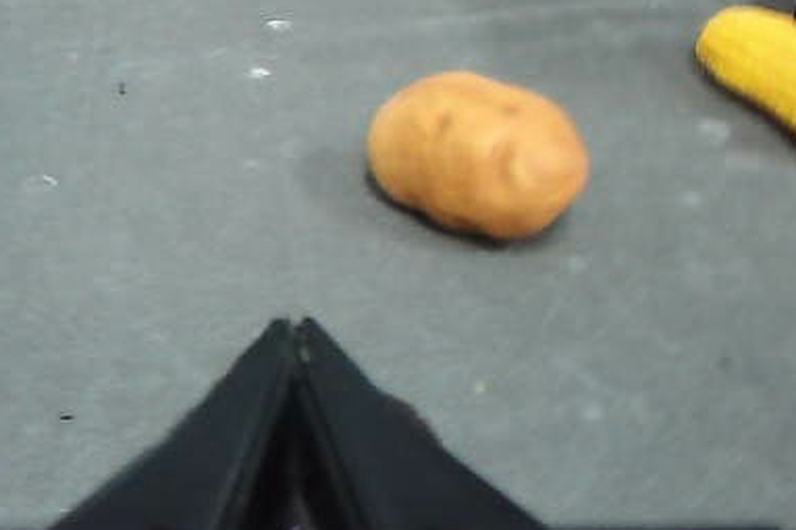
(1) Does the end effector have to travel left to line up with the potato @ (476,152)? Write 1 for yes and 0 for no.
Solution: 0
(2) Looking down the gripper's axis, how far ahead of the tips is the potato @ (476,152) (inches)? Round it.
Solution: 9 inches
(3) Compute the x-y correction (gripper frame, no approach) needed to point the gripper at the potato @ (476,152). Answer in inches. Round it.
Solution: right: 3 inches; down: 2 inches
